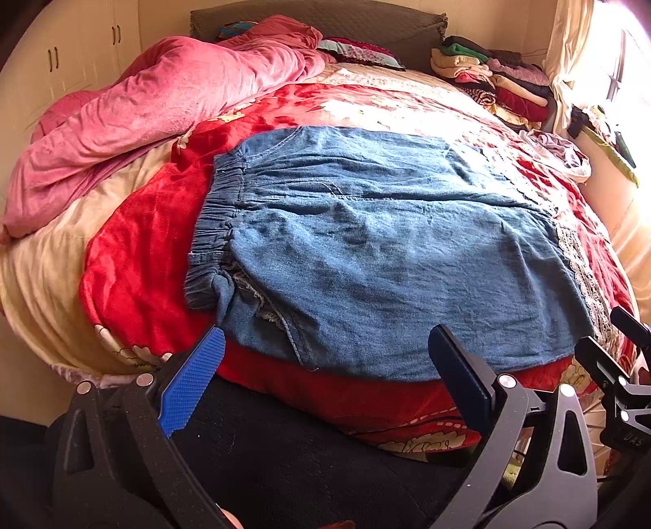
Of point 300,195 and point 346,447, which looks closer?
point 346,447

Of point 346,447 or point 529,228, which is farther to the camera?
point 529,228

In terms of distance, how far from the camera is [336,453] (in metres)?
0.138

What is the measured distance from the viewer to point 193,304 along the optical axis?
172 mm

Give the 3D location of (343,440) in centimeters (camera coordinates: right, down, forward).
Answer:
(1.4, 13.6, 15.3)

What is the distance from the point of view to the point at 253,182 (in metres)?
0.240

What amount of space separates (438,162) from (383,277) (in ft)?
0.796

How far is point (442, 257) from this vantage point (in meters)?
0.206

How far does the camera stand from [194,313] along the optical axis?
17.3 cm

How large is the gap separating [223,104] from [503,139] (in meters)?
0.717

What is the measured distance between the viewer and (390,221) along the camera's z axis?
22.4cm

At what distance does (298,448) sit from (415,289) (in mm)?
145

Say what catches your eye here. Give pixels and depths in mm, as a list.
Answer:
- crumpled pink quilt (143, 118): 284 mm

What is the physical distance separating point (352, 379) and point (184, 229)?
0.199 metres

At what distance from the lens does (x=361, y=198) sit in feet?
0.801

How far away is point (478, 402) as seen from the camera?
6.2cm

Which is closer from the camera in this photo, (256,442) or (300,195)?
(256,442)

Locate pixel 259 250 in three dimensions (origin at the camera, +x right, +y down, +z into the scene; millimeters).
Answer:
(-49, -7, 182)
